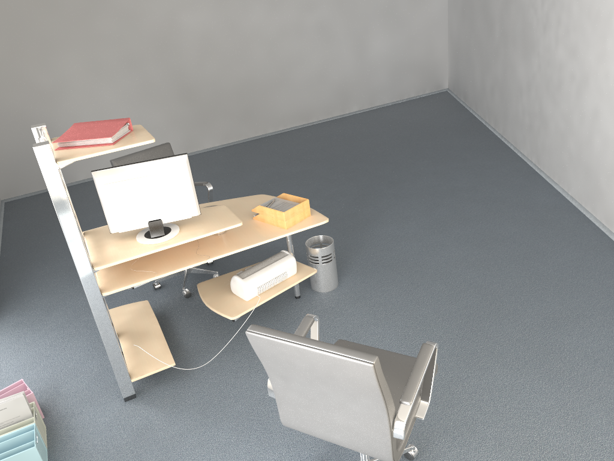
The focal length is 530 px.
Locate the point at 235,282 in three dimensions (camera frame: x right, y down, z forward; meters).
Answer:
(-0.46, 0.33, 3.43)

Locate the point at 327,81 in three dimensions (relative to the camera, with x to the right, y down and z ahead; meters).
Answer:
(0.30, -2.25, 8.03)

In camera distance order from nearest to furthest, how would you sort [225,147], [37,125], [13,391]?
1. [37,125]
2. [13,391]
3. [225,147]

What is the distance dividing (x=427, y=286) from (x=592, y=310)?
1.06 meters

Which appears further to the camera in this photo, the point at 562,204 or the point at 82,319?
the point at 562,204

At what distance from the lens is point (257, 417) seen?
2.90 meters

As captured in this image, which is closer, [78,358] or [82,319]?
[78,358]

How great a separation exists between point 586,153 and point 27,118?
20.0 ft

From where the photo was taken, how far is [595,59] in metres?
4.14

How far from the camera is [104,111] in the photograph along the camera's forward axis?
679 centimetres

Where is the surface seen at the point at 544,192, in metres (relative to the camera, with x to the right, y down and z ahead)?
(2.23, -0.35, 4.99)

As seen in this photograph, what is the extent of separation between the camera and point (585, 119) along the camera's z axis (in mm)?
4389

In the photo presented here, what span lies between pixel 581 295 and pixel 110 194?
9.92 feet

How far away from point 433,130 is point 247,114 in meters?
2.63

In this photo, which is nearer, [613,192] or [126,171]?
[126,171]

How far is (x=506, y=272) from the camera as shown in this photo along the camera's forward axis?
152 inches

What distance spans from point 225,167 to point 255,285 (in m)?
3.65

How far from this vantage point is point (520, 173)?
5.48 m

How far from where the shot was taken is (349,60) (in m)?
8.08

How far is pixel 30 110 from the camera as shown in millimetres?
6414

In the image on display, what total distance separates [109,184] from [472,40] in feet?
20.0

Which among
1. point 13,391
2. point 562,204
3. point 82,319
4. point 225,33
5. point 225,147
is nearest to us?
point 13,391

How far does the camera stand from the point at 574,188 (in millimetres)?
4720
